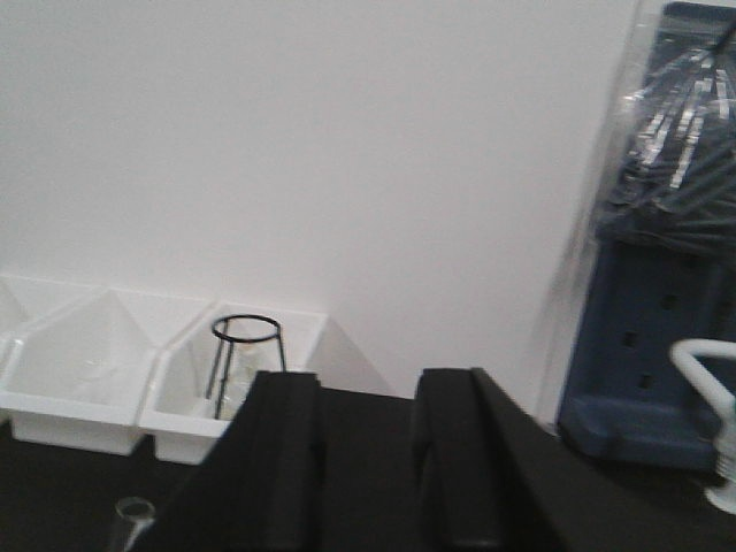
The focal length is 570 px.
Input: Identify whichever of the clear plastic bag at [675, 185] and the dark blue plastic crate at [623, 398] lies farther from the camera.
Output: The dark blue plastic crate.
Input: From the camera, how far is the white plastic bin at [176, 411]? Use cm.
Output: 66.5 cm.
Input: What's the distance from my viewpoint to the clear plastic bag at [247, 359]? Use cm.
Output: 68.3 cm.
